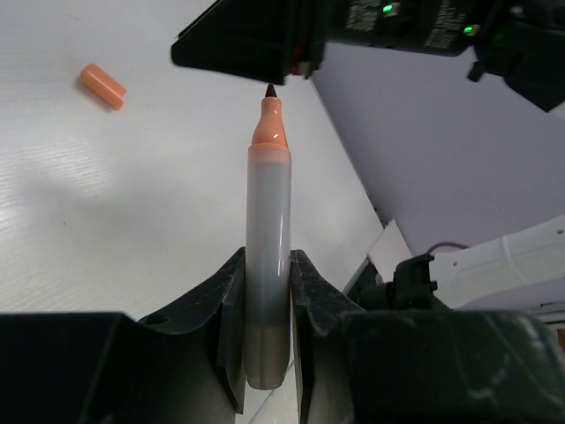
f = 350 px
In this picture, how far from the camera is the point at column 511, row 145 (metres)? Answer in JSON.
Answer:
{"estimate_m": 0.641}
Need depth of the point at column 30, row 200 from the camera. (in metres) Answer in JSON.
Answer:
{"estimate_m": 0.268}
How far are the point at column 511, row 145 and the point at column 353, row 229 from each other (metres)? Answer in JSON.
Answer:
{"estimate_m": 0.334}
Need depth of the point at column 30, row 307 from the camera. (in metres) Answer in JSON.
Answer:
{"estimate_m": 0.247}
